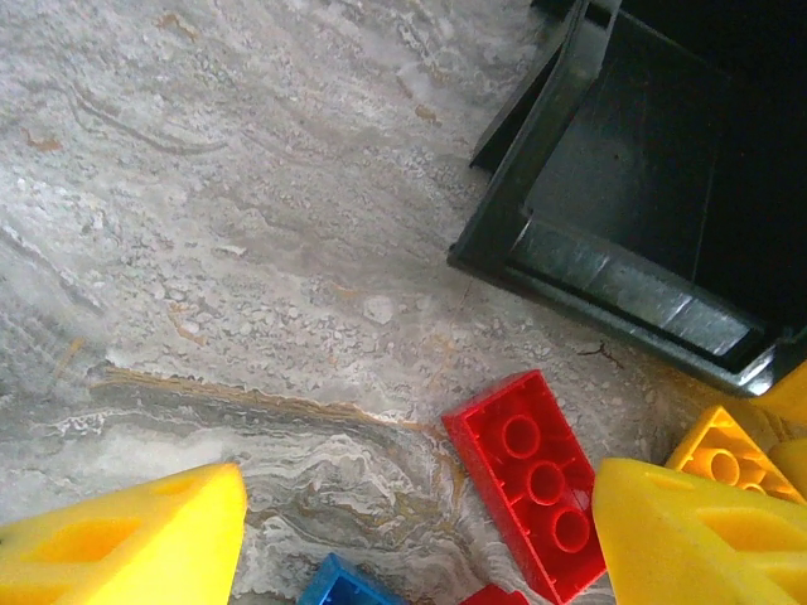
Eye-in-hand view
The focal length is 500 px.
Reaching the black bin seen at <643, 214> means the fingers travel 9.8 centimetres to the right, 1.4 centimetres up and 14.1 centimetres forward.
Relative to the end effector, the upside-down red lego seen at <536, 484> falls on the right.
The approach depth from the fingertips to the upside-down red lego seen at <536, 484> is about 4.9 centimetres.
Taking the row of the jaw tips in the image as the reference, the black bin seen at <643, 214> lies above it.
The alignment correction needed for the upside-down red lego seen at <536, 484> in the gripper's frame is 3.9 centimetres to the right and 4.9 centimetres down.
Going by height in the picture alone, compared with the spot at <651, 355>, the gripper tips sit lower.
